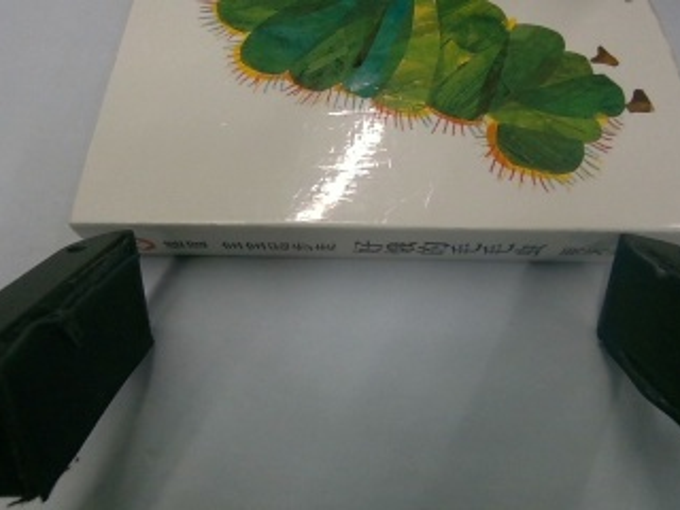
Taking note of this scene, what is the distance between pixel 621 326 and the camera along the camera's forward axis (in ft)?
0.262

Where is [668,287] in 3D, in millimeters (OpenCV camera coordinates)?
(50, 5, 69)

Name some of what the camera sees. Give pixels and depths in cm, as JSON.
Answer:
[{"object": "book", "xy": [404, 160], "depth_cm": 9.4}]

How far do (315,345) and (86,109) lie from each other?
0.085m

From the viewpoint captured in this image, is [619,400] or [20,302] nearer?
[20,302]

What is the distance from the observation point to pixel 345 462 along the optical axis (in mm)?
87

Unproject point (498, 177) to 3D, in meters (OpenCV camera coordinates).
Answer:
(0.032, -0.016, 0.092)

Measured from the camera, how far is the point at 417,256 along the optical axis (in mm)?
98

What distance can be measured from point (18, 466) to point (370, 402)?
0.188 ft

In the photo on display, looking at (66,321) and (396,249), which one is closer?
(66,321)

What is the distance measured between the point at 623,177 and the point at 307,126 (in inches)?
2.58

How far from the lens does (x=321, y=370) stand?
3.68 inches

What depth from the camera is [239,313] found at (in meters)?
0.098

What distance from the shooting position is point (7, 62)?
123 mm

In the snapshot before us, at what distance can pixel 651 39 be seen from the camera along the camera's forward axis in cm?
10.7

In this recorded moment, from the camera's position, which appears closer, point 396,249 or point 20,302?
point 20,302

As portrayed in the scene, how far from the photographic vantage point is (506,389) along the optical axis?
0.092 meters
